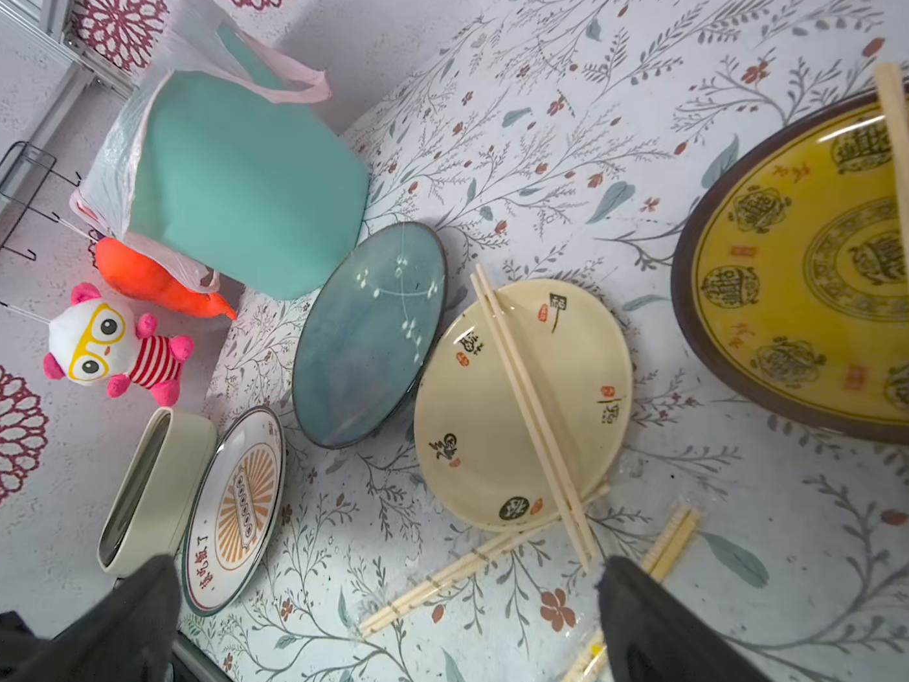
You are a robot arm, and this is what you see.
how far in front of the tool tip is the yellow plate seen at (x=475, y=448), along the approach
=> 16.8 centimetres from the fingertips.
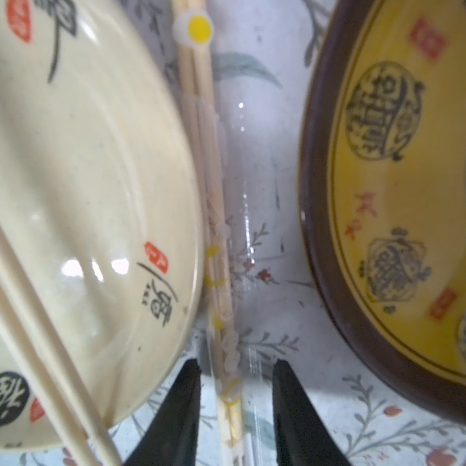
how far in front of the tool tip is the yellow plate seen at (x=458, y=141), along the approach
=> 1.3 centimetres from the fingertips.
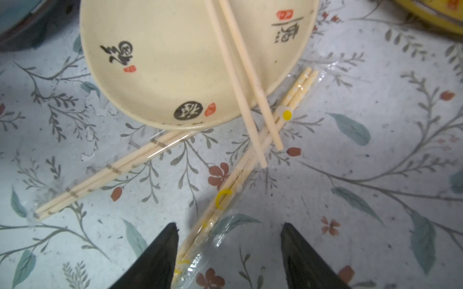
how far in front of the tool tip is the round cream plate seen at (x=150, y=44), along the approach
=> 7.1 centimetres from the fingertips.
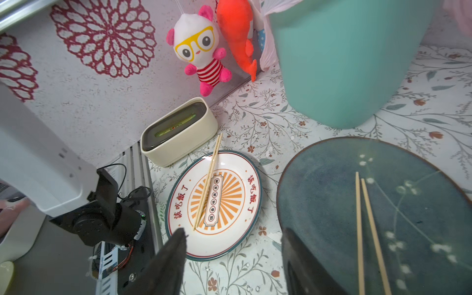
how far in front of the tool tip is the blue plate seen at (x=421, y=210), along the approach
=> 8.9 centimetres from the fingertips.
